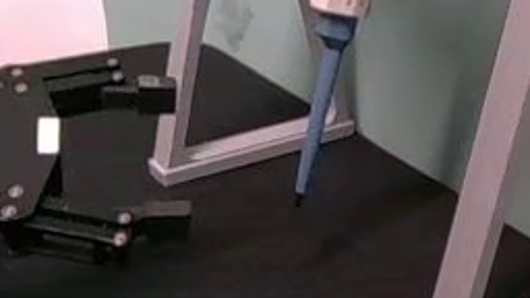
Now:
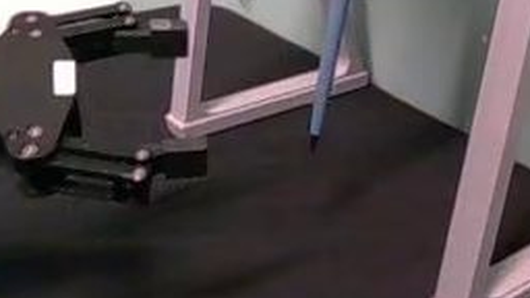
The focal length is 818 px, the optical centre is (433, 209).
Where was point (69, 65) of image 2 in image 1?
[54, 122]
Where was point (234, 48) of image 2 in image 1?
[221, 91]
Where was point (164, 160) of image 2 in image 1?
[146, 223]
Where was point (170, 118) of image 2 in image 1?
[153, 164]
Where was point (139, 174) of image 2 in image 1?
[120, 239]
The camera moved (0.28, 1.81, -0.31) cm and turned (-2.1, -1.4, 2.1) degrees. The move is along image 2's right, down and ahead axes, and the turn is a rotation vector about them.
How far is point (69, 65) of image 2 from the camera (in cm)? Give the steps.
In image 1: (54, 122)
Lens distortion: small
Without the rotation = (54, 122) rotated by (2.1, 1.4, -2.1) degrees = (73, 106)
Disparity in y = 106 - 65 = 41 px
Pixels from centre = 106 - 209 = -103 px
Depth = (focal length * move down - pixels from centre * move ahead) / disparity = (818 * 1.81 - (-103) * (-0.31)) / 41 = (1480.58 - 31.93) / 41 = 1448.65 / 41 = 35.3 cm
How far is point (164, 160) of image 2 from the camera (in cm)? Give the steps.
In image 1: (146, 223)
Lens distortion: small
Without the rotation = (146, 223) rotated by (2.1, 1.4, -2.1) degrees = (168, 203)
Disparity in y = 203 - 160 = 43 px
Pixels from centre = 203 - 209 = -6 px
Depth = (focal length * move down - pixels from centre * move ahead) / disparity = (818 * 1.81 - (-6) * (-0.31)) / 43 = (1480.58 - 1.86) / 43 = 1478.72 / 43 = 34.4 cm
